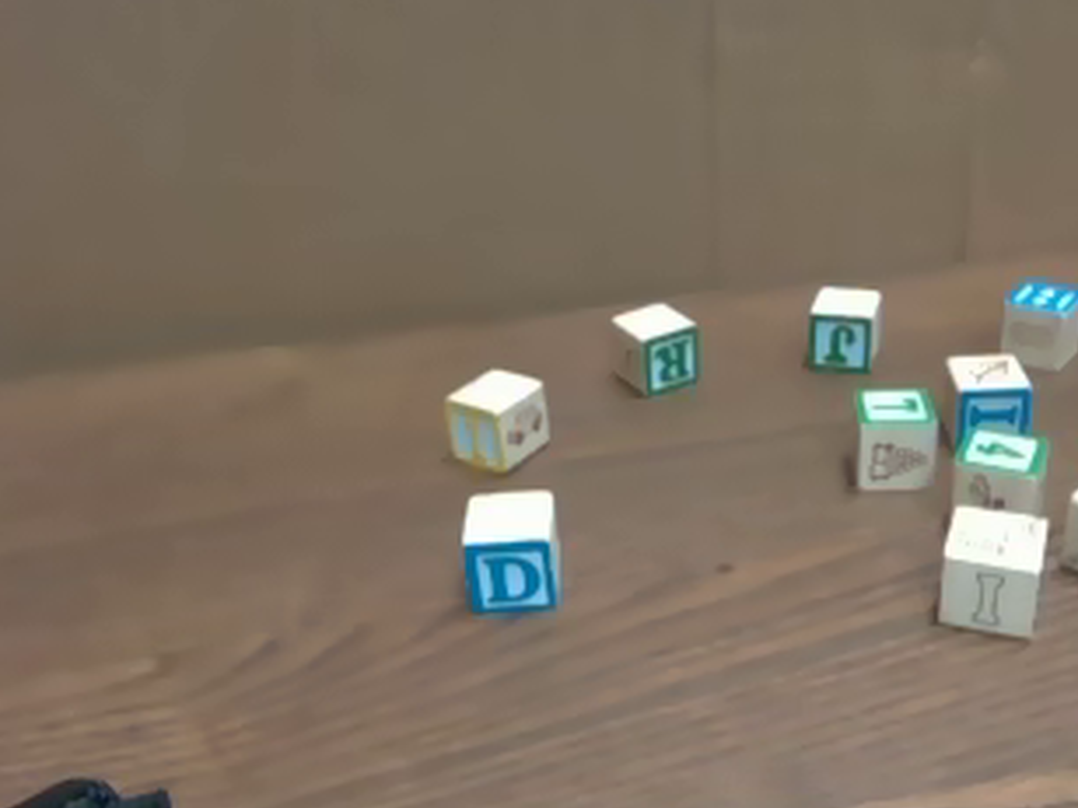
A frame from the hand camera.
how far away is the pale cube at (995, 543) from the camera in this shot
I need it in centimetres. About 36.9 centimetres.
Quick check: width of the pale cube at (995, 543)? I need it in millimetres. About 29 millimetres, judging by the image.
